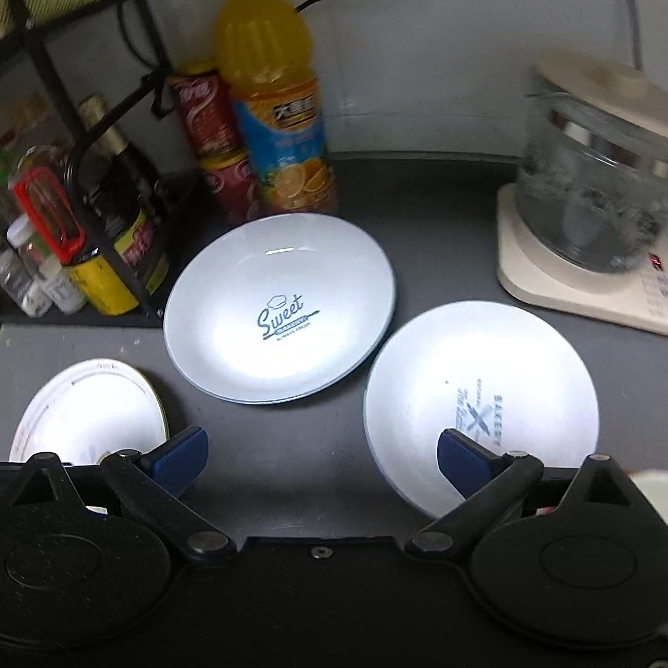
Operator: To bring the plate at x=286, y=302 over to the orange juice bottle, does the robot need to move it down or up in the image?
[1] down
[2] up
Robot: 2
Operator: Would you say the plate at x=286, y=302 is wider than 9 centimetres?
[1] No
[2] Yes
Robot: 2
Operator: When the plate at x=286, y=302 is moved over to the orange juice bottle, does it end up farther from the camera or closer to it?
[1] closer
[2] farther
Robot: 1
